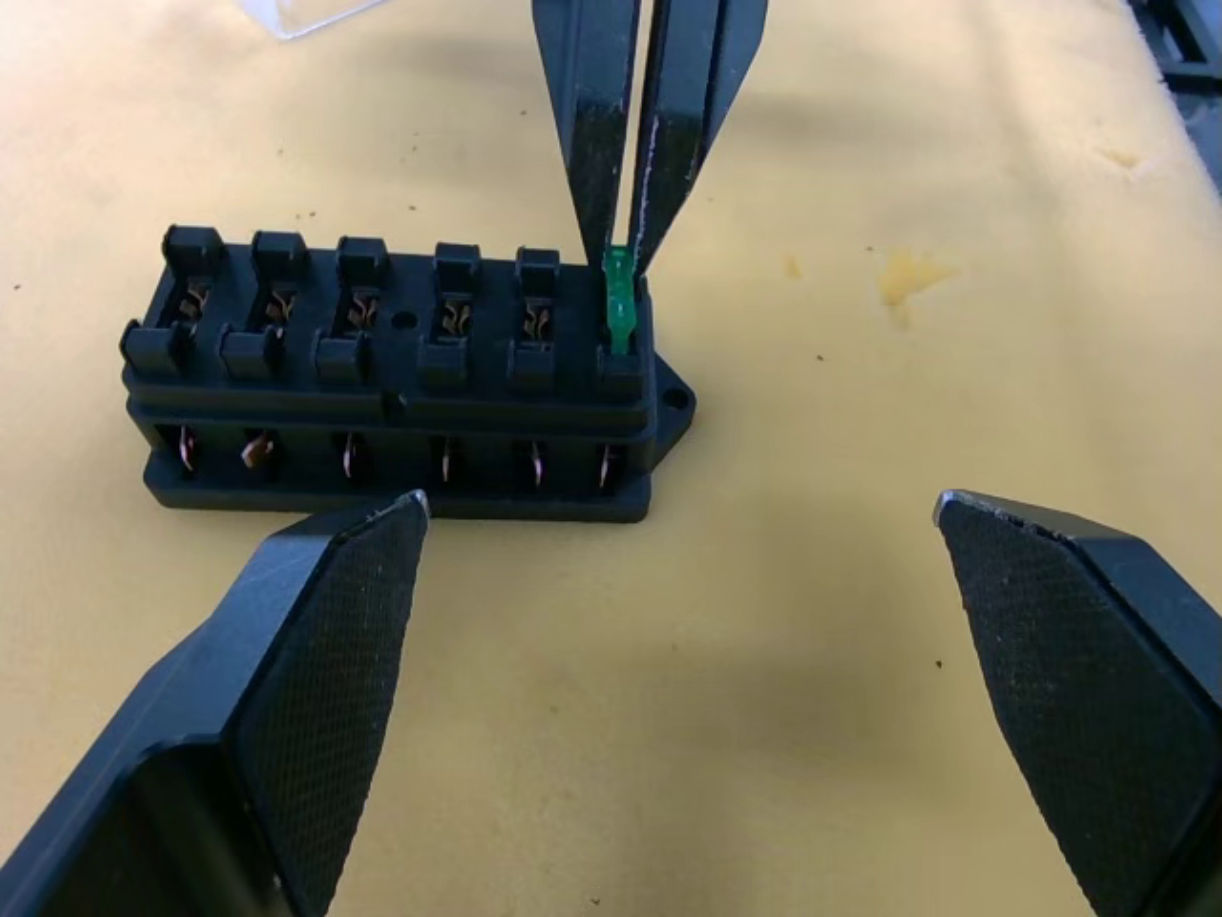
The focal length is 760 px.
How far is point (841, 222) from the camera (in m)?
0.187
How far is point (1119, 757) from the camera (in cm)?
6.7
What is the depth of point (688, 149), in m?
0.111
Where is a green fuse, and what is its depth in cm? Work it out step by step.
Location: (617, 262)
Edges: (617, 246), (622, 353)
Size in the image = √((622 − 617)² + (353 − 246)²) = 107 px
Actual size ≈ 1.8 cm
Distance from the camera = focal length × actual size / size in the image = 760 × 1.8 / 107 = 12.8 cm
